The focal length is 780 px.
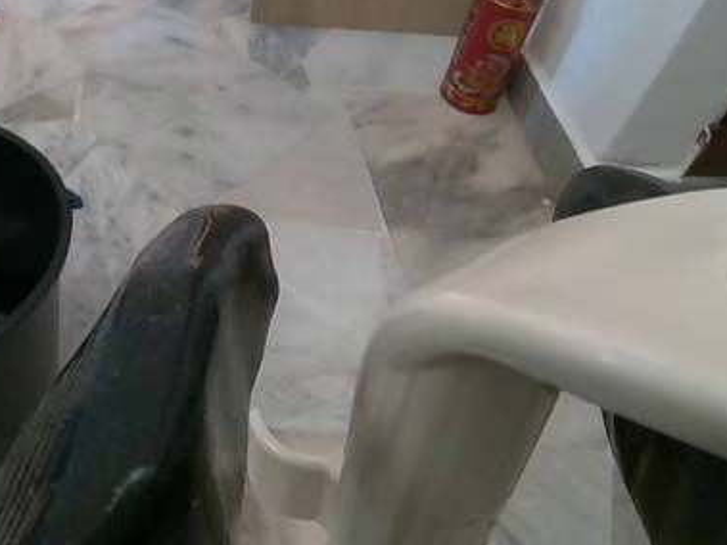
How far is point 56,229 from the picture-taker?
0.67 metres

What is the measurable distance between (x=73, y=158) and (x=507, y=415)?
1047 mm

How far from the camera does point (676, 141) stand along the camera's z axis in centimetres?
111.5

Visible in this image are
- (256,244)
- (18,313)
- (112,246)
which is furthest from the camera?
(112,246)

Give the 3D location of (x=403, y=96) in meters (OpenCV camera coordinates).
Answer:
(0.065, -0.290, 1.274)

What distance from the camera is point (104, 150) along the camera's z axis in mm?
1060

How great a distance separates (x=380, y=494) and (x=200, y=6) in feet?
4.37

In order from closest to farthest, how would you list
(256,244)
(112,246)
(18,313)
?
(256,244)
(18,313)
(112,246)

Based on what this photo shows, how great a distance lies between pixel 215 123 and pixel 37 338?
0.56m

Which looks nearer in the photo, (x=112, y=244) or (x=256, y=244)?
(x=256, y=244)

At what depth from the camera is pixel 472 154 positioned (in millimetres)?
1224

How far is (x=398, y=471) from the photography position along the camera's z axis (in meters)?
0.10

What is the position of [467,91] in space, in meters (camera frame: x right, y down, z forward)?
(0.166, -0.294, 1.253)

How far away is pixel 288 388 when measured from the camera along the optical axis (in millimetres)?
901

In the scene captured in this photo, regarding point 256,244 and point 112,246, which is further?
point 112,246

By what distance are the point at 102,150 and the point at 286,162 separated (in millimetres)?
262

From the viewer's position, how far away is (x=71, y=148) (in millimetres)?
1049

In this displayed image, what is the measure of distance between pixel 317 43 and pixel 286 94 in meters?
0.16

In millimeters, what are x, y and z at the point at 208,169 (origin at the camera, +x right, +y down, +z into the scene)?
(-221, -145, 1079)

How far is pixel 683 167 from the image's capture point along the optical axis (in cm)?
115.2

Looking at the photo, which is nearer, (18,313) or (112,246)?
(18,313)

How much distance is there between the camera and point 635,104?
41.28 inches

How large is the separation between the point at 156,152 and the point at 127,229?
0.488 ft
